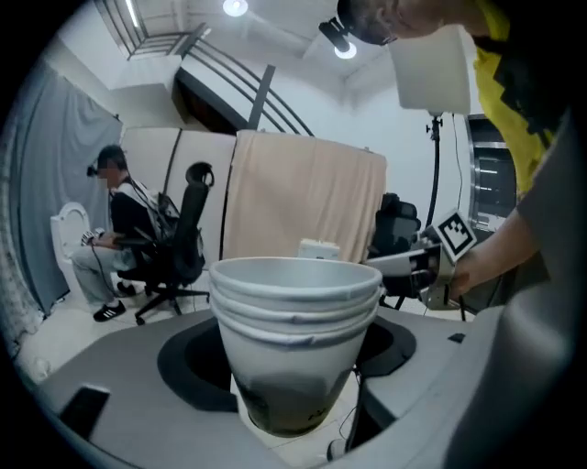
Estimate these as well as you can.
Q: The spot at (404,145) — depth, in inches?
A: Looks like 71.0in.
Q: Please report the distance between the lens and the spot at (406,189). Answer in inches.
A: About 72.8in from the camera.
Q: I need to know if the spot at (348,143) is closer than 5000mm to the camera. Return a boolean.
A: true
